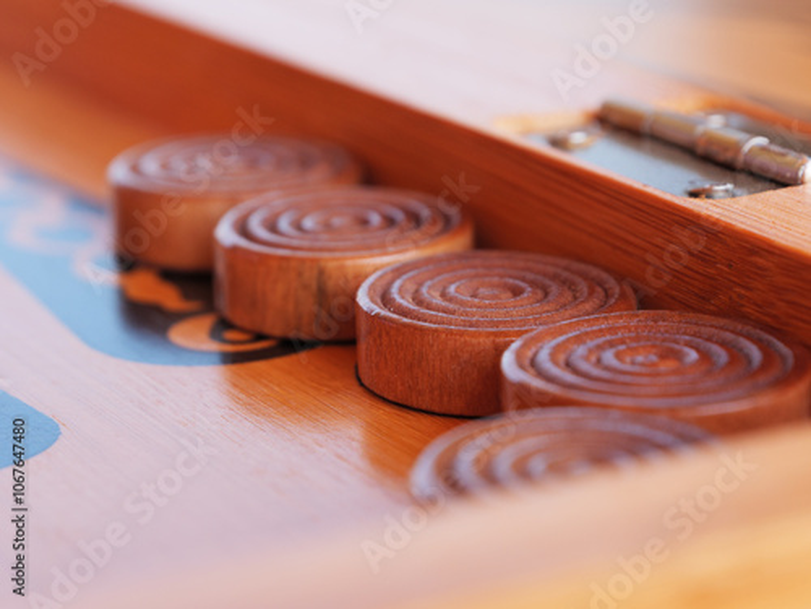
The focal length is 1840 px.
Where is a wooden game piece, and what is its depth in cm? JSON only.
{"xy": [542, 447], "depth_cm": 17.3}
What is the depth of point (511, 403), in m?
0.19
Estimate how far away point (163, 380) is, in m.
0.22
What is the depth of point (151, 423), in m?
0.21
